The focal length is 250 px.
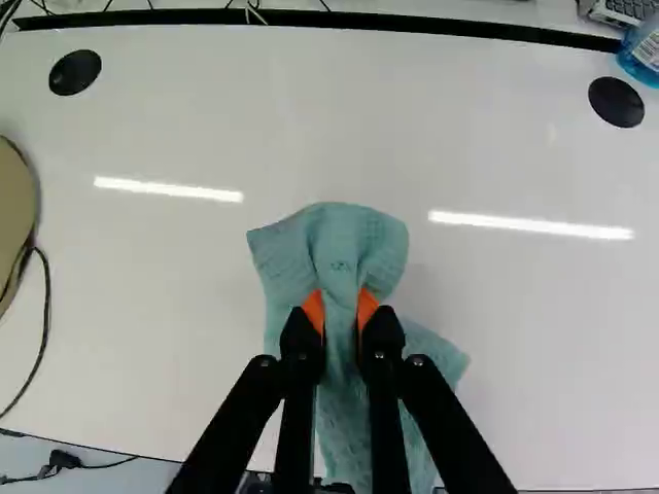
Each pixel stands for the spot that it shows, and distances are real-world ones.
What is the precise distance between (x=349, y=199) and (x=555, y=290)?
277 millimetres

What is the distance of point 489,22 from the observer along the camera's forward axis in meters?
0.377

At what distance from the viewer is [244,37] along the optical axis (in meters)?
0.376

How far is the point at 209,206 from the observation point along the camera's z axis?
32.0 cm

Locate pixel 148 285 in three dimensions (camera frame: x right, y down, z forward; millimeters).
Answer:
(-234, 37, 300)

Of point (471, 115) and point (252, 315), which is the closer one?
point (252, 315)

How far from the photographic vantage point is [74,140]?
0.342m

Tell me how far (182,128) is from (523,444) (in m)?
0.578

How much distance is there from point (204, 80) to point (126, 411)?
1.465 feet

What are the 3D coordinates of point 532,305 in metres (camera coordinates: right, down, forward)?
(0.233, 0.059, 0.292)

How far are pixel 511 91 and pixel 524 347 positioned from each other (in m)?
0.356

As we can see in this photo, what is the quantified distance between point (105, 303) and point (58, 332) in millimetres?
67

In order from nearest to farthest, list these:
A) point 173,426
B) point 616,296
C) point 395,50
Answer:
point 173,426
point 616,296
point 395,50

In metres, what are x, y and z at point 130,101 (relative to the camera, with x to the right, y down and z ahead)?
(-0.308, -0.228, 0.354)

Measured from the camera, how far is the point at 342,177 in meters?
0.327

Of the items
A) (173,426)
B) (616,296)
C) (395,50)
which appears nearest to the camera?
(173,426)

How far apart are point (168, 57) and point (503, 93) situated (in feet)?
1.660

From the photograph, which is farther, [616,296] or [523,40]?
[523,40]

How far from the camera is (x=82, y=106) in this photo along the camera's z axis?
354 mm

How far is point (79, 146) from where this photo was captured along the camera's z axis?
0.340 meters

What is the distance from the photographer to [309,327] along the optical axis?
12.4 cm

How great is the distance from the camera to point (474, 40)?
37.3 centimetres

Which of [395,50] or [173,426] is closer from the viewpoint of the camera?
[173,426]
